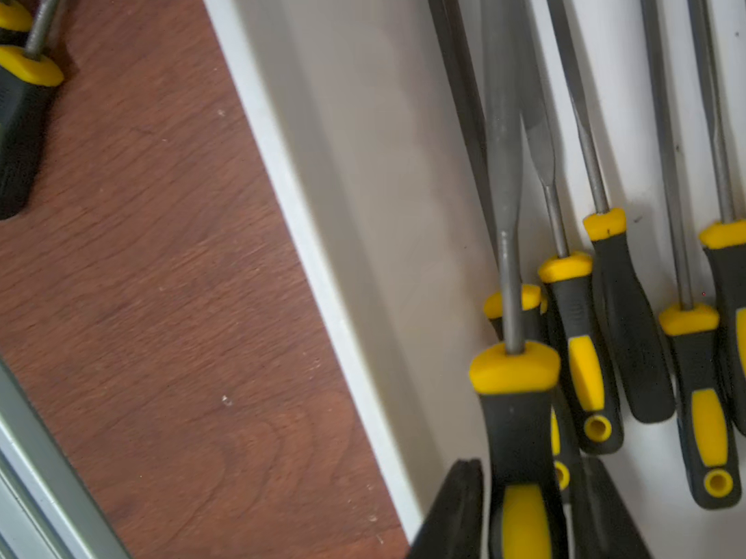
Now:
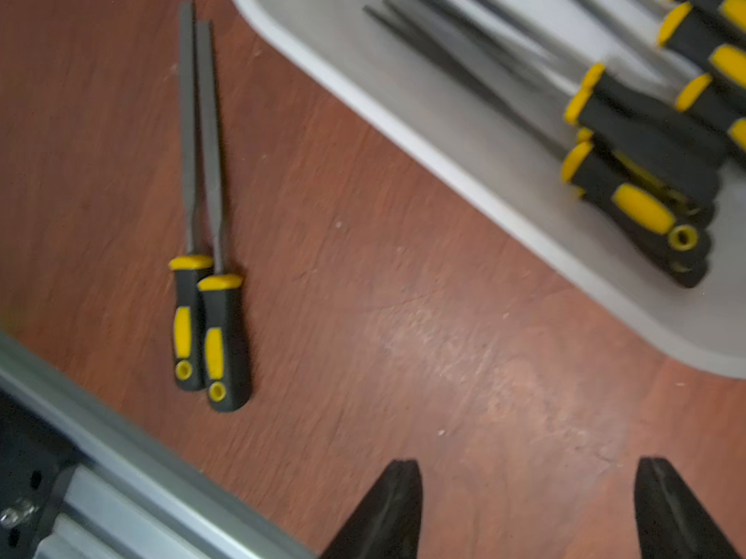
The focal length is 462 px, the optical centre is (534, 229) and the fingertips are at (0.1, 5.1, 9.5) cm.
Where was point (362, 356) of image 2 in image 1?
[178, 268]
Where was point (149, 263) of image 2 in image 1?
out of view
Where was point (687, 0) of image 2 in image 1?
out of view
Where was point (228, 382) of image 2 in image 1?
out of view
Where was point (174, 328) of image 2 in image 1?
out of view
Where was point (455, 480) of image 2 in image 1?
[214, 445]
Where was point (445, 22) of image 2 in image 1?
[497, 0]
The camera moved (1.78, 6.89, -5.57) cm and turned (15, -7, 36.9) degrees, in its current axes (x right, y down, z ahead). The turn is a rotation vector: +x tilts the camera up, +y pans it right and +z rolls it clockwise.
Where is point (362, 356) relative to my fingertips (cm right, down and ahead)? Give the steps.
Same point in image 1: (178, 268)
Lens distortion: small
Corrected for the turn = (178, 268) rotated by (-15, 7, -36.9) degrees = (356, 583)
Parallax in y = 583 - 356 = 227 px
Pixels from centre = 583 - 229 = 354 px
Depth = (focal length * move down - pixels from centre * move ahead) / parallax = (462 * 6.89 - 354 * (-5.57)) / 227 = (3183.18 - (-1971.78)) / 227 = 5154.96 / 227 = 22.7 cm
Right of the camera ~ -8.5 cm
Down from the camera ~ 5.8 cm
Offset = (right, down, depth) - fingertips = (-8.5, 5.8, 22.7) - (0.1, 5.1, 9.5) = (-8.6, 0.7, 13.2) cm
Between the fingers? no
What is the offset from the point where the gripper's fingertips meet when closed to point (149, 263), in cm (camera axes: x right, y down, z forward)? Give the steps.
Same point in image 1: out of view, so can't triangulate
Depth ~ 23.2 cm
Right of the camera = (x - centre x) * depth / focal length = (149 - 534) * 23.2 / 462 = -19.3 cm
Down from the camera = (y - centre y) * depth / focal length = (263 - 229) * 23.2 / 462 = 1.7 cm
Offset = (right, down, depth) - fingertips = (-19.3, 1.7, 23.2) - (0.1, 5.1, 9.5) = (-19.4, -3.4, 13.7) cm
Between the fingers? no
